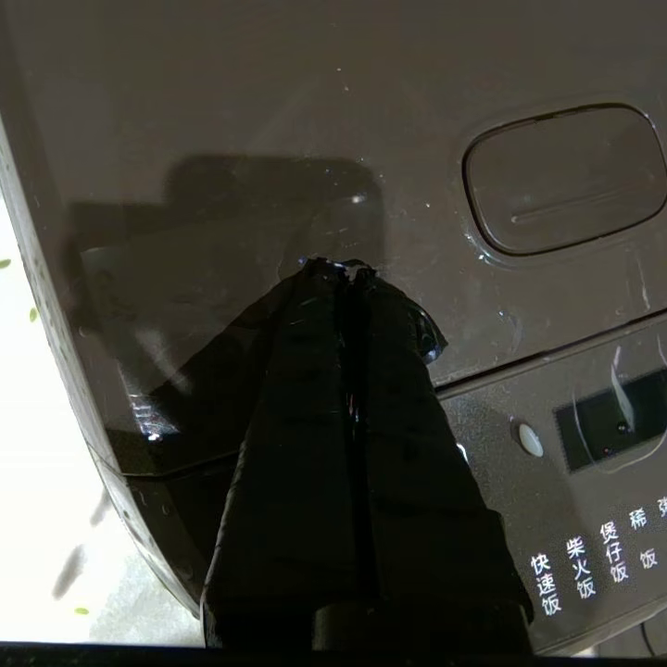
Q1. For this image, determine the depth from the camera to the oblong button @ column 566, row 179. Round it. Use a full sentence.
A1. Along the camera's viewing axis, the oblong button @ column 566, row 179 is 14 centimeters out.

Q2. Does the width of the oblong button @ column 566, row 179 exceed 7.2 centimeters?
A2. no

